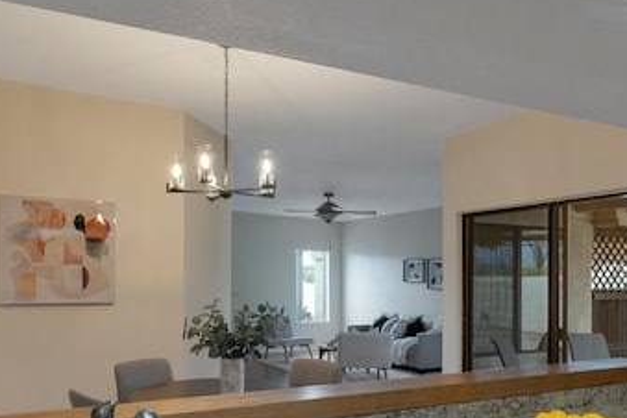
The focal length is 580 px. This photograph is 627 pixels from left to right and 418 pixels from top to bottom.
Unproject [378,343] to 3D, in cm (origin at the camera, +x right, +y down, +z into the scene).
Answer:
(82, 173, 739)

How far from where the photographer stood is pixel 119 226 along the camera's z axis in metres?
4.10

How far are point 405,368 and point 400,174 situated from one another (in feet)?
10.3

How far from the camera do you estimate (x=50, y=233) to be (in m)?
3.82

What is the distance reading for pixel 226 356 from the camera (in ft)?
8.69

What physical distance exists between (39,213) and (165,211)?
2.88 ft

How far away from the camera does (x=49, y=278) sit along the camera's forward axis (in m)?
3.79

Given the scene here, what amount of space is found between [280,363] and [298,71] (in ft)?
23.1

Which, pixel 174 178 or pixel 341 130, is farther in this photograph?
pixel 341 130

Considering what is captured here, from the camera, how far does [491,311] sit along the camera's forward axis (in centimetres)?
493

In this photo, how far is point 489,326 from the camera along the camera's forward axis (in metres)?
4.93

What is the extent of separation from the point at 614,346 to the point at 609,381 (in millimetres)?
2212

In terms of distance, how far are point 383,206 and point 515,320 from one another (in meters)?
4.81

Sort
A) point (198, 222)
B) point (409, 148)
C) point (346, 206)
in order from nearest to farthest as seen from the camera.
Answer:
point (198, 222) → point (409, 148) → point (346, 206)

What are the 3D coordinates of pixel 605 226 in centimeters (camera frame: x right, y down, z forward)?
(203, 14, 419)

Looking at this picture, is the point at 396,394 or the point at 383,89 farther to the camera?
the point at 383,89

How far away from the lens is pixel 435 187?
7744 millimetres

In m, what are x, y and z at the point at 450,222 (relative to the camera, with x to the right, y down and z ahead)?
(1.18, 0.14, 5.17)

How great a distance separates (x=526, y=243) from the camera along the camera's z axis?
15.3ft

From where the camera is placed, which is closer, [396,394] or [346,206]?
[396,394]

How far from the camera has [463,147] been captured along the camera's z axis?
5146 mm

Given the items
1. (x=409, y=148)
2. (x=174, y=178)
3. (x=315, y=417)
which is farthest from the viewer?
(x=409, y=148)

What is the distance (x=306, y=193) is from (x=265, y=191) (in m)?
5.03
